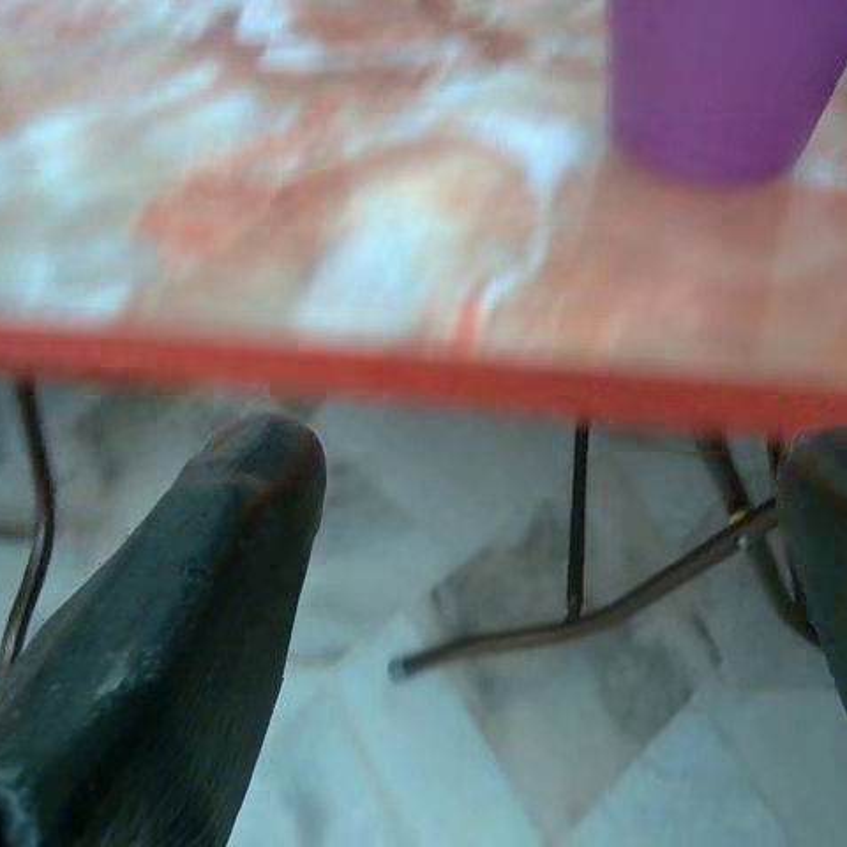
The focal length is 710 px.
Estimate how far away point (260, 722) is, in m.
0.07
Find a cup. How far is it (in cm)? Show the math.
Position in the image: (733, 80)
Endpoints: (611, 93), (832, 93)
Apparent size = 832 − 611 = 221 px
Real size ≈ 5.6 cm
Depth = focal length × real size ÷ apparent size = 710 × 5.6 ÷ 221 = 18.0 cm
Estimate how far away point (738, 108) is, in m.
0.17
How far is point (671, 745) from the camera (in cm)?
77.8
